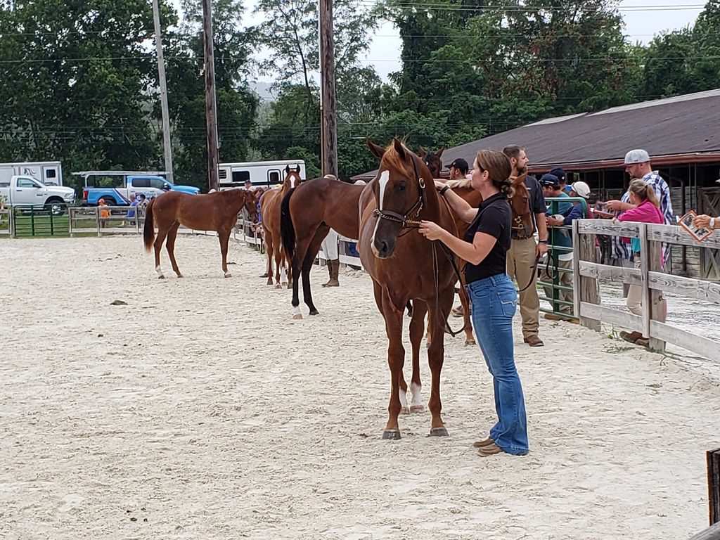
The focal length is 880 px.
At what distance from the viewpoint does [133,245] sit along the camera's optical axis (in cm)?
2691

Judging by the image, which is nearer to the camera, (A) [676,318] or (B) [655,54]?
(A) [676,318]

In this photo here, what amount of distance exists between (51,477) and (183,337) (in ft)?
15.8

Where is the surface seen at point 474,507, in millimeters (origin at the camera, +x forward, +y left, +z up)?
(4273, -558, -1152)

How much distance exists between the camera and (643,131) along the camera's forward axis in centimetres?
2103

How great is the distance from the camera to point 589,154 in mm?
20312

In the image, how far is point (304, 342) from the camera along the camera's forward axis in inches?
364

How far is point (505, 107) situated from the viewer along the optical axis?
46.4 meters

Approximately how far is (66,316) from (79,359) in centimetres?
325

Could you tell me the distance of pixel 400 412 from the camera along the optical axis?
5945mm

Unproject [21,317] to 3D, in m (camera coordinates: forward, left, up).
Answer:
(11.51, 4.43, -0.62)

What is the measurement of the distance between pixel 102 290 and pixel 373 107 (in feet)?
122

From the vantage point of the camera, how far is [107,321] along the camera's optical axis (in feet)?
36.1

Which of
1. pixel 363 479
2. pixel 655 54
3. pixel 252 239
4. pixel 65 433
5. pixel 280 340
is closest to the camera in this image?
pixel 363 479

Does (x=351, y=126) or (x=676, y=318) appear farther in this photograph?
(x=351, y=126)

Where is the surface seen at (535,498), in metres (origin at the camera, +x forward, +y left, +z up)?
(4.36, -0.87, -1.13)

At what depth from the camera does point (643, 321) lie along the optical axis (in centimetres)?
813

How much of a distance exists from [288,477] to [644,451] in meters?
2.07

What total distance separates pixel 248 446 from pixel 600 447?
2.14m

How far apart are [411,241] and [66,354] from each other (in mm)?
4717

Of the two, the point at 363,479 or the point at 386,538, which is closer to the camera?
the point at 386,538

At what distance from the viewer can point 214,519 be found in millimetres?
4195

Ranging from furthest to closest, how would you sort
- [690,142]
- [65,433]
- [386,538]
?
1. [690,142]
2. [65,433]
3. [386,538]
